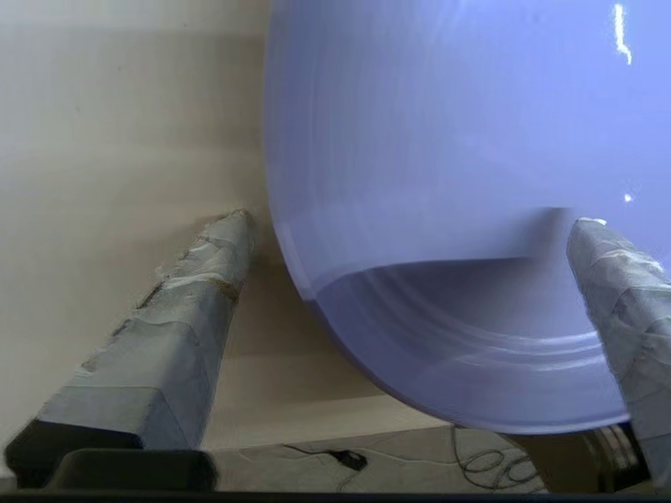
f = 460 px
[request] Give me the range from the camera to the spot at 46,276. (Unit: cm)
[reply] 12.4
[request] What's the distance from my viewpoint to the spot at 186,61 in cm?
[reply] 10.3
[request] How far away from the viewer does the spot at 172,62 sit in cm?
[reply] 10.2
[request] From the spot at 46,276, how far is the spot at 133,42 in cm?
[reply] 6.5
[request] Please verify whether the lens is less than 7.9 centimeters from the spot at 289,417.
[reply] nope
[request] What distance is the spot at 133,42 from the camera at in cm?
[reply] 9.9
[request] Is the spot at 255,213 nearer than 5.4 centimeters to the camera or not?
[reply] nope
